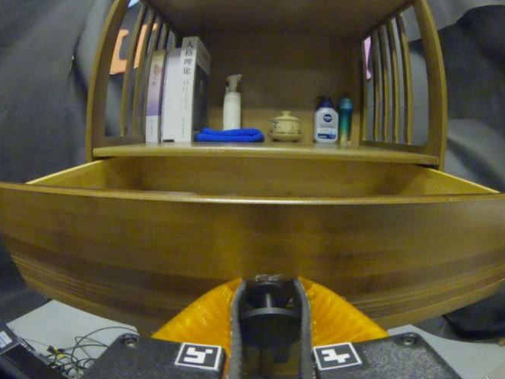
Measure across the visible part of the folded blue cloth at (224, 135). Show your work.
Physical span ≈ 13.4 cm
Endpoints: (198, 135), (262, 135)
Span in the image = 262 − 198 = 64 px
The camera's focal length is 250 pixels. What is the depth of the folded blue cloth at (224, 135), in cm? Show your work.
Depth = focal length × physical span / span in the image = 250 × 13.4 / 64 = 52.3 cm
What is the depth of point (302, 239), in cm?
13.9
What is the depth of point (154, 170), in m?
0.375
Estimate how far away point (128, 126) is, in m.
0.415
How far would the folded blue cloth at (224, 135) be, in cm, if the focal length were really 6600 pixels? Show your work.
Depth = focal length × physical span / span in the image = 6600 × 13.4 / 64 = 1381.9 cm
